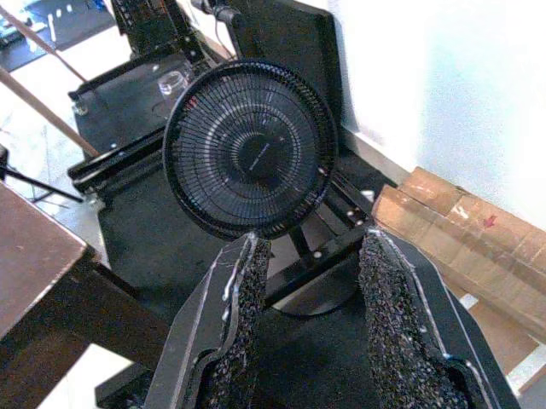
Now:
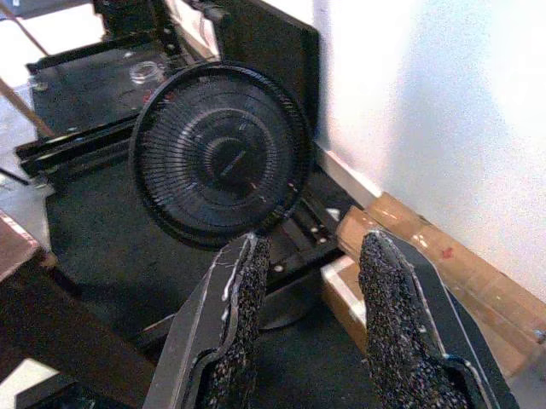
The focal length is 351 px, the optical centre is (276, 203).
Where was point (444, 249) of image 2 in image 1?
[487, 218]
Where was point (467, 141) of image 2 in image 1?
[498, 102]
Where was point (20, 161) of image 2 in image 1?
[73, 181]
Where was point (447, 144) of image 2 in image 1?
[476, 108]
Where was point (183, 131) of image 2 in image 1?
[209, 132]
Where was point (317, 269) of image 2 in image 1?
[356, 252]
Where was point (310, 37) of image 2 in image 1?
[324, 21]
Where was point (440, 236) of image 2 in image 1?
[482, 205]
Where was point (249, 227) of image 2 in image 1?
[283, 217]
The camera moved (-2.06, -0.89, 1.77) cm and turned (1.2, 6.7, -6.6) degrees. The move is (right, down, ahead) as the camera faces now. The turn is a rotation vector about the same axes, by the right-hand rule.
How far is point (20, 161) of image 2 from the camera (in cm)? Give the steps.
Same point in image 1: (73, 181)
Lens distortion: small
Without the rotation = (73, 181) rotated by (-1.2, -6.7, 6.6) degrees = (18, 159)
Disparity in x = 18 - 20 = -2 px, too small to triangulate
Depth ≈ 120.6 cm
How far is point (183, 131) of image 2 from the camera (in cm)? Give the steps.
Same point in image 1: (209, 132)
Lens distortion: small
Without the rotation = (209, 132) rotated by (-1.2, -6.7, 6.6) degrees = (174, 128)
Disparity in x = 174 - 183 = -9 px, too small to triangulate
Depth ≈ 58.4 cm
